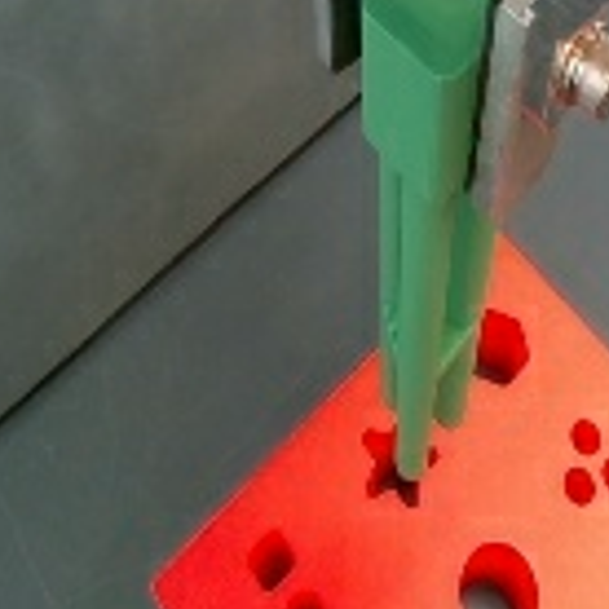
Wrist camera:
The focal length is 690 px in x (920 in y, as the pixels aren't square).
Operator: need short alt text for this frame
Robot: Green pronged peg held above a red board with shaped holes.
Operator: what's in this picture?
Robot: A gripper is holding a green pronged piece over a red board with variously shaped holes cut in it.
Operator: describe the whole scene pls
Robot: A green part with several long prongs is held upright by a gripper above a red board. The board has holes of different shapes, including a star-like one near the tip of the front prong. Around it is a dark grey surface, with a dark diagonal line running across the left side.
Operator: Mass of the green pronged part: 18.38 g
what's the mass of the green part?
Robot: 18.38 g
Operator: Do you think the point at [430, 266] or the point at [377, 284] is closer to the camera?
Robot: the point at [430, 266]
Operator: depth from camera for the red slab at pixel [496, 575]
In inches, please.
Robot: Roughly 13.8 in.
